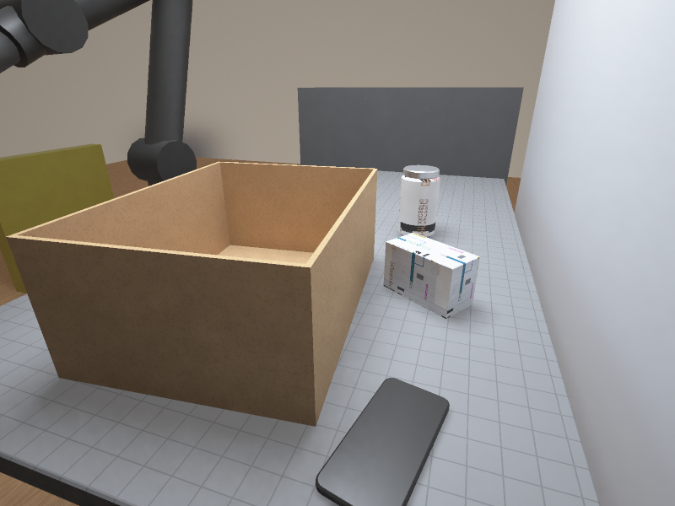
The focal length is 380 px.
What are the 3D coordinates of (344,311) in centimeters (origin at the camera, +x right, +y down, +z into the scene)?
(0.9, 7.2, 46.5)

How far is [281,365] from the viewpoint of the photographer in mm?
346

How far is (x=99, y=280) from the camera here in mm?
355

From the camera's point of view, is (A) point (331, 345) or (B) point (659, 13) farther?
(B) point (659, 13)

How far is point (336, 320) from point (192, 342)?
0.148 m

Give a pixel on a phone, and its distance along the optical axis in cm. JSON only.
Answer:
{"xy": [384, 448], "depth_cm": 33.5}

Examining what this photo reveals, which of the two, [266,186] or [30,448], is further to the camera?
[266,186]

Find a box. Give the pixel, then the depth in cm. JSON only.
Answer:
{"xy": [430, 273], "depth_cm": 53.5}

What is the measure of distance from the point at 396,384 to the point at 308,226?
1.267ft

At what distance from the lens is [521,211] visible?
122.6 cm

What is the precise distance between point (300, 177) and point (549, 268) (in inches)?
21.11

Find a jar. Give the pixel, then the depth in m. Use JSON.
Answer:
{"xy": [418, 200], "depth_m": 0.777}

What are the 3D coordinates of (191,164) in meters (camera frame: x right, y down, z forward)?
(-0.272, -0.164, 0.708)

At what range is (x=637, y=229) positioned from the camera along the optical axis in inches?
16.63

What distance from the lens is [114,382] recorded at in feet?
1.343

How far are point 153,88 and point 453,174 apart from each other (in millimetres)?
1041

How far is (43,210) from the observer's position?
204.8cm

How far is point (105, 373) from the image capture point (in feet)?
1.334

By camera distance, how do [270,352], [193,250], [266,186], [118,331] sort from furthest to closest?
1. [266,186]
2. [193,250]
3. [118,331]
4. [270,352]

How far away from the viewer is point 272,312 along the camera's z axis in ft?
1.063
